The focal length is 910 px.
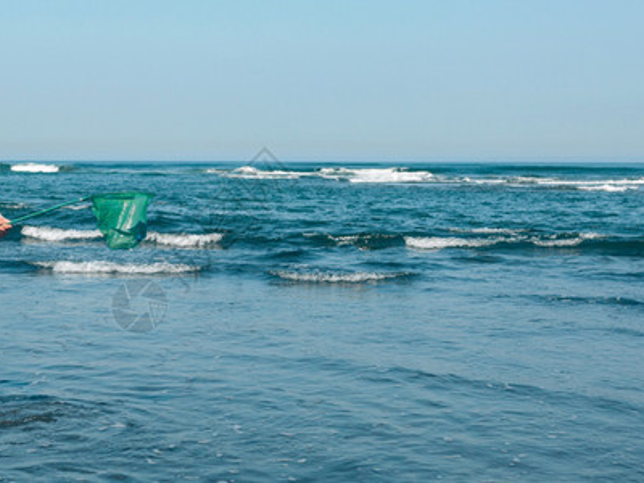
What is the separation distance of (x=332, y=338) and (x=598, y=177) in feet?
175

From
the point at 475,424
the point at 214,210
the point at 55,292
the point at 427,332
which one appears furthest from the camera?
the point at 214,210

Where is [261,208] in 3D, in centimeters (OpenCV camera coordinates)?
(-176, -96, 2624)

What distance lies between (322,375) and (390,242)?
11.3 meters

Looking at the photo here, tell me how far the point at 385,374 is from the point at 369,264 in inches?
306

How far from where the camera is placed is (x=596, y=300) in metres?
10.9

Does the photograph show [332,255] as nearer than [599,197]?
Yes

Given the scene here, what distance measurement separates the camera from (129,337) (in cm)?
780

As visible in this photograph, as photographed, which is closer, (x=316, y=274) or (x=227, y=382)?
(x=227, y=382)

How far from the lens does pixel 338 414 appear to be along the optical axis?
18.1ft

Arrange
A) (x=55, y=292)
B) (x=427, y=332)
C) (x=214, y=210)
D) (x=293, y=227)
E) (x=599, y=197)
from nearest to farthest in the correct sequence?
(x=427, y=332), (x=55, y=292), (x=293, y=227), (x=214, y=210), (x=599, y=197)

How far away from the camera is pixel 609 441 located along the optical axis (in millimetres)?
5188

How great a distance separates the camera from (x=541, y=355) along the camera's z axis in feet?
24.9

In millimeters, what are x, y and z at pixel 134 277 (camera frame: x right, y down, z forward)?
(-2632, 510, 12521)

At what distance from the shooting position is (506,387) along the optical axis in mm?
6400

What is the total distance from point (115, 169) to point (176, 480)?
249ft

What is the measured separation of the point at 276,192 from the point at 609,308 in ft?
82.9

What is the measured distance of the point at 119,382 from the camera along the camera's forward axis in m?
6.20

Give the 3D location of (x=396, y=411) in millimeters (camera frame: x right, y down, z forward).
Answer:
(448, 1037, 5634)

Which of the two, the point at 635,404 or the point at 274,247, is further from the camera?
the point at 274,247

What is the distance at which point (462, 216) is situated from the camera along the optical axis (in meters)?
24.5

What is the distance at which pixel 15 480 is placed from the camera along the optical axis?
13.5 ft

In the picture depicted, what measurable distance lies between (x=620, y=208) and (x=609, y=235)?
403 inches
